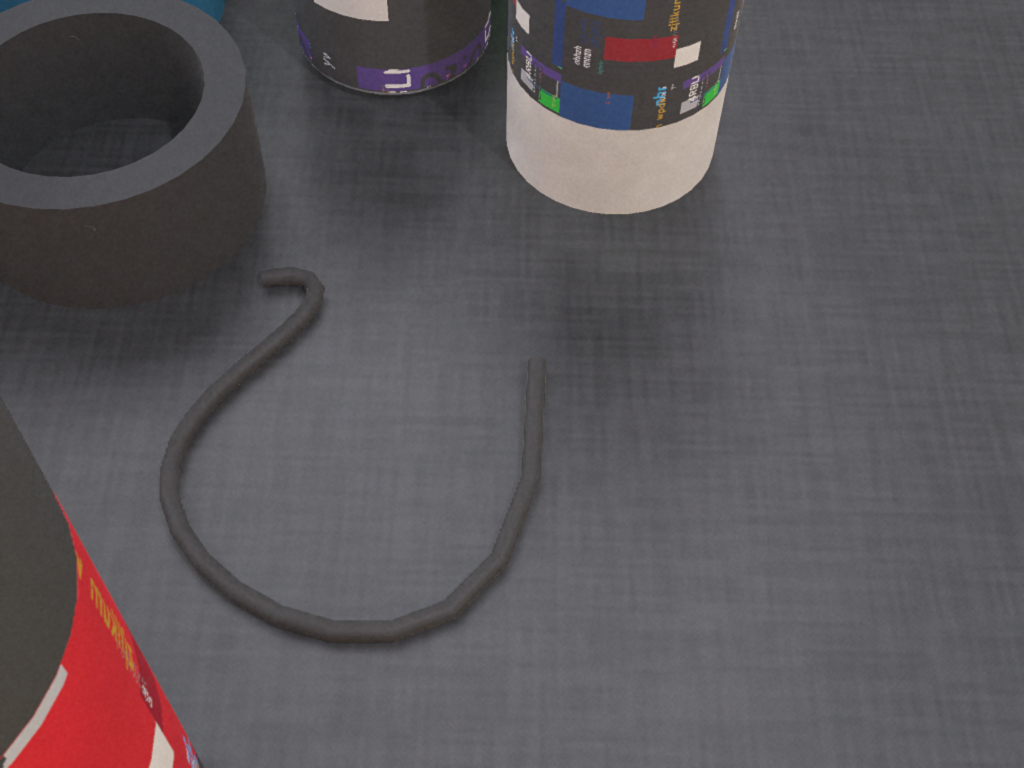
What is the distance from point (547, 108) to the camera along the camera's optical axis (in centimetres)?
42.2

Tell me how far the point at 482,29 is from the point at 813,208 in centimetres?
13.9

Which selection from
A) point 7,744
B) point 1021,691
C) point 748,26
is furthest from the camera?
point 748,26

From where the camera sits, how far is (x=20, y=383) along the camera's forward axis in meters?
0.41

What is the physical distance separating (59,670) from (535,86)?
27.6 centimetres

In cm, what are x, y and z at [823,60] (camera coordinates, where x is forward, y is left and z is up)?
(49.8, -12.0, 12.5)

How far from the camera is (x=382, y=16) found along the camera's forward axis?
0.45 meters

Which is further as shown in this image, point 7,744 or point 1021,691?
point 1021,691

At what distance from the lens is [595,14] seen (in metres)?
0.38

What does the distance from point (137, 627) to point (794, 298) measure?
232mm

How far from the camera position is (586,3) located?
380 millimetres

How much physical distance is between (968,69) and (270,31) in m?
0.27

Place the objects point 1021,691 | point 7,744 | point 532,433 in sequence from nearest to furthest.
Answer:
point 7,744 < point 1021,691 < point 532,433

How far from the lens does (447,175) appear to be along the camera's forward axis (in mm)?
460

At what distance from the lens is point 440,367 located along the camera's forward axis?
412 mm

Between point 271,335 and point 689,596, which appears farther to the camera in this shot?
point 271,335

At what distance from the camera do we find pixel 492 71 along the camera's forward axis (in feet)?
1.61

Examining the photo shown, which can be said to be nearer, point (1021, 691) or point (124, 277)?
point (1021, 691)

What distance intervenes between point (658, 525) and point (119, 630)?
18.9 centimetres

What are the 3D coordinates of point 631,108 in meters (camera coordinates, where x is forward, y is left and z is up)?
(0.410, -0.038, 0.088)

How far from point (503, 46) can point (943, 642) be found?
276mm

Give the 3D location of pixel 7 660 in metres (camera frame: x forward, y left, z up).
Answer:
(0.178, 0.070, -0.038)

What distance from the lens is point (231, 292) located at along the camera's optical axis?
0.43 metres
